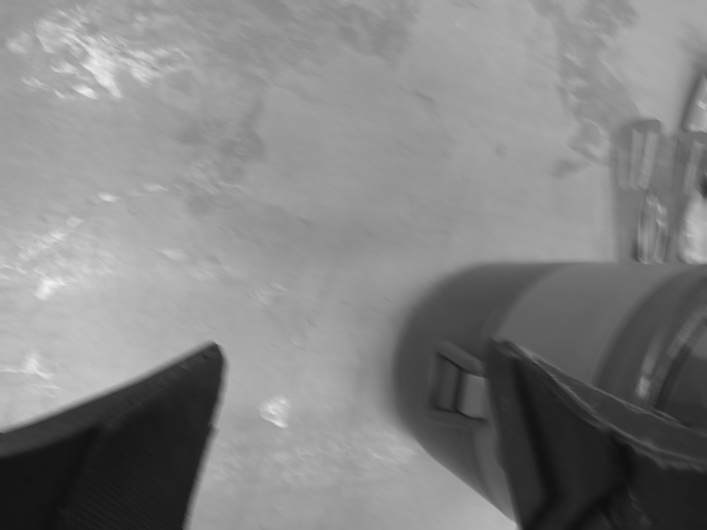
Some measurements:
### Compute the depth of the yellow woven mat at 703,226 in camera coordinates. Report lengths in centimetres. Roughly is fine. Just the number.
41

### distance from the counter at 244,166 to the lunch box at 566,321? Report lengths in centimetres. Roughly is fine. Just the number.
19

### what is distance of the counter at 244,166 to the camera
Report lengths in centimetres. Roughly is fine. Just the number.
27

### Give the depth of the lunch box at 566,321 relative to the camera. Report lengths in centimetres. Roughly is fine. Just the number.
19

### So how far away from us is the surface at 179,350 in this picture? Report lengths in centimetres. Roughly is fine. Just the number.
26

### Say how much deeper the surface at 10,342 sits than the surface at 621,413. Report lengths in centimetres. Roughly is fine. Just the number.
15

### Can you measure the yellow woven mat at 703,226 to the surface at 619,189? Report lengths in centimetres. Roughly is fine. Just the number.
11

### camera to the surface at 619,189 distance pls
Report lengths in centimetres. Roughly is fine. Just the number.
38

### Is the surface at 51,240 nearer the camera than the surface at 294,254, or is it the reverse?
surface at 51,240

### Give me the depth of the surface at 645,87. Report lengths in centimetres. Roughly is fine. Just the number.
39

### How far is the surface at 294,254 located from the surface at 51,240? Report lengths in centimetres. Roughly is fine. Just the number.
12

